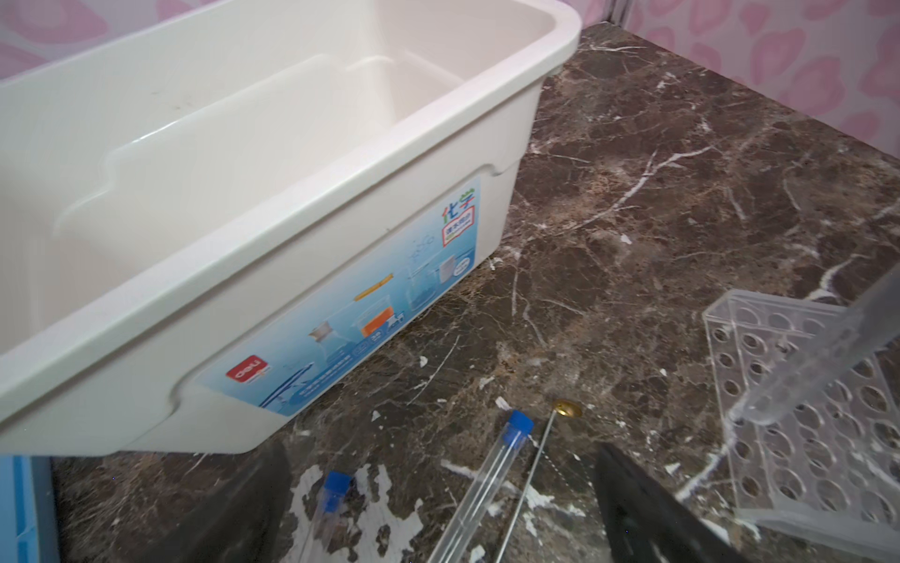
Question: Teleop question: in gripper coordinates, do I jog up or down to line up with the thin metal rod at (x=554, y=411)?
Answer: down

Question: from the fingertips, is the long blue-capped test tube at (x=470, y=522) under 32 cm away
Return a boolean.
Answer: true

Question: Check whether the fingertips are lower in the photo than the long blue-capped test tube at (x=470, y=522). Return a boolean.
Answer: false

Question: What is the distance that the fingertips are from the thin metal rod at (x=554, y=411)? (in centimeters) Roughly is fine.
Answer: approximately 16 cm

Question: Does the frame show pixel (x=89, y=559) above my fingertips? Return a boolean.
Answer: false

